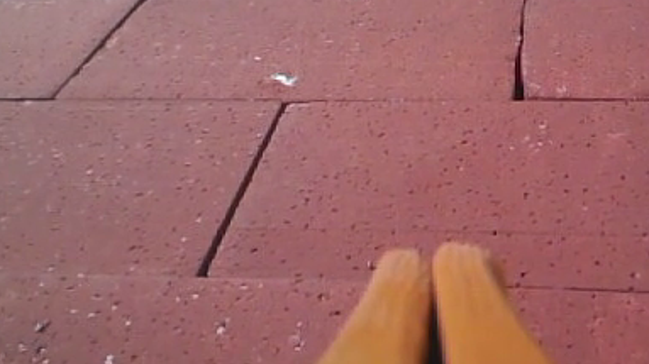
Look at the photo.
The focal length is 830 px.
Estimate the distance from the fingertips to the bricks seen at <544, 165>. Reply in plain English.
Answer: It's 235 millimeters.
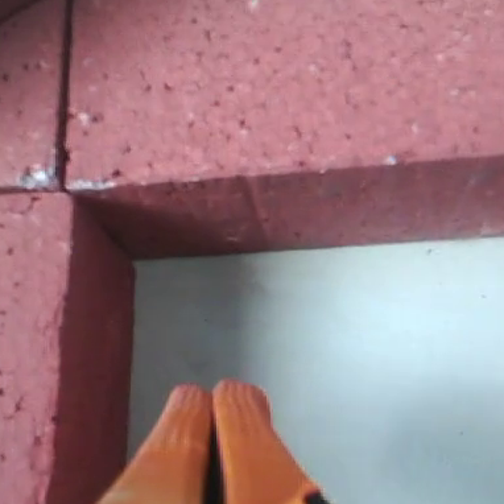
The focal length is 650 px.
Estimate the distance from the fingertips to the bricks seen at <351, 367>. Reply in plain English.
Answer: It's 50 millimeters.
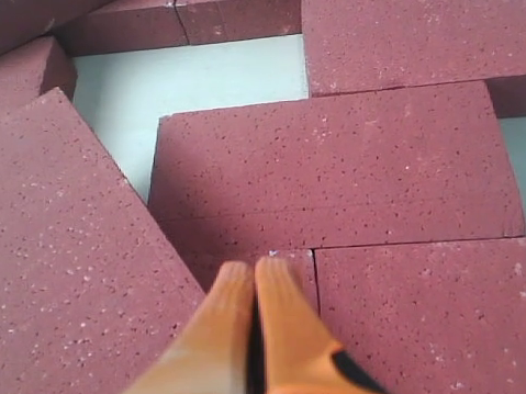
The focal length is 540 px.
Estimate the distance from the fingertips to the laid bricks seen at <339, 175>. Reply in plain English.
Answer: It's 240 millimeters.
